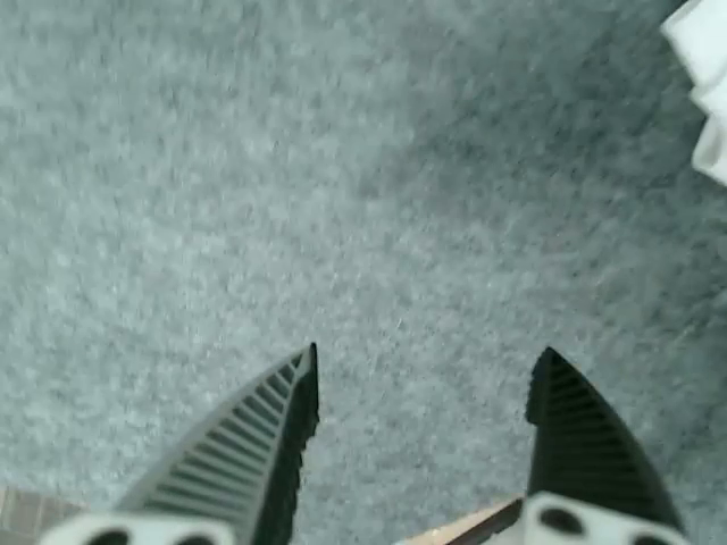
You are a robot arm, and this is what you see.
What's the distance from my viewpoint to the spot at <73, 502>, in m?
0.254m from the camera.
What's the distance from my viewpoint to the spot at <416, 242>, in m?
0.211m from the camera.
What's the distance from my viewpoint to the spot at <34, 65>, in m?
0.192m from the camera.
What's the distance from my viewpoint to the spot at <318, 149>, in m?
0.199m from the camera.
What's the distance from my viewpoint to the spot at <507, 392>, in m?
0.231m from the camera.
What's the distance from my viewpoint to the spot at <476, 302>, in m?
0.218m from the camera.
